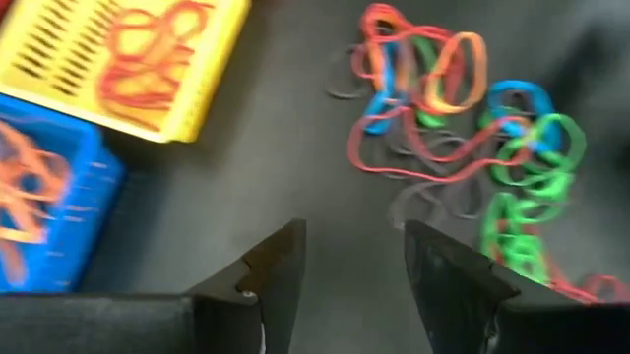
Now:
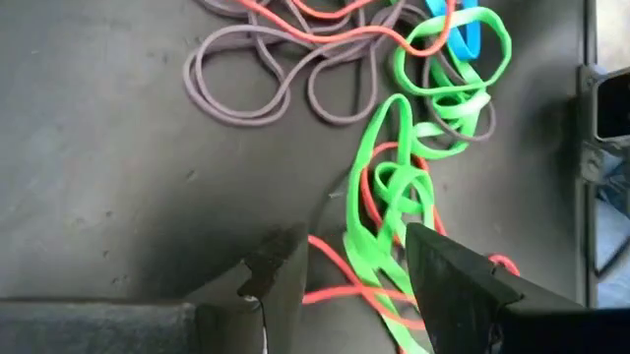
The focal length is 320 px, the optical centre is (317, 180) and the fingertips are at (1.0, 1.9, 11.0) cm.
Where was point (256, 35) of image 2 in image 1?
[417, 189]
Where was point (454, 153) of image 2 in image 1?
[551, 218]
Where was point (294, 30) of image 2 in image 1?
[436, 179]
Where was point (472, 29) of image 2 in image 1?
[548, 129]
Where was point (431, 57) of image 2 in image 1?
[522, 160]
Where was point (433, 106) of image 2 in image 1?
[529, 192]
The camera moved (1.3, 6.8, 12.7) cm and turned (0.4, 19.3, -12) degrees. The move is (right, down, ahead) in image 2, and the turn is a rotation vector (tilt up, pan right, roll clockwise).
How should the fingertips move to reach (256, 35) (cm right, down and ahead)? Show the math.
Same point in image 1: (417, 189)
Lens distortion: small
With the camera's turn undone = (417, 189) rotated by (-0.4, -19.3, 12) degrees = (303, 199)
Disparity in y = 199 − 35 = 164 px
Pixels from centre = 199 − 180 = 19 px
Depth = (focal length × move down − pixels from centre × move ahead) ÷ disparity = (320 × 6.8 − 19 × 12.7) ÷ 164 = (2176 − 241.3) ÷ 164 = 1934.7 ÷ 164 = 11.8 cm
Right of the camera = (x − centre x) × depth ÷ focal length = (256 − 317) × 11.8 ÷ 320 = -2.2 cm
Down from the camera = (y − centre y) × depth ÷ focal length = (35 − 180) × 11.8 ÷ 320 = -5.3 cm
Offset = (right, down, depth) − fingertips = (-2.2, -5.3, 11.8) − (1.0, 1.9, 11.0) = (-3.2, -7.2, 0.8) cm
Would closing now pinch that exact spot? no
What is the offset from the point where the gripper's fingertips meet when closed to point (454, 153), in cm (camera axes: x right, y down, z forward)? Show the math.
Same point in image 1: (551, 218)
Lens distortion: small
With the camera's turn undone = (551, 218) rotated by (-0.4, -19.3, 12) degrees = (404, 245)
Disparity in y = 245 − 153 = 92 px
Pixels from centre = 245 − 180 = 65 px
Depth = (focal length × move down − pixels from centre × move ahead) ÷ disparity = (320 × 6.8 − 65 × 12.7) ÷ 92 = (2176 − 825.5) ÷ 92 = 1350.5 ÷ 92 = 14.7 cm
Right of the camera = (x − centre x) × depth ÷ focal length = (454 − 317) × 14.7 ÷ 320 = 6.3 cm
Down from the camera = (y − centre y) × depth ÷ focal length = (153 − 180) × 14.7 ÷ 320 = -1.2 cm
Offset = (right, down, depth) − fingertips = (6.3, -1.2, 14.7) − (1.0, 1.9, 11.0) = (5.3, -3.1, 3.7) cm
Would closing now pinch that exact spot? no
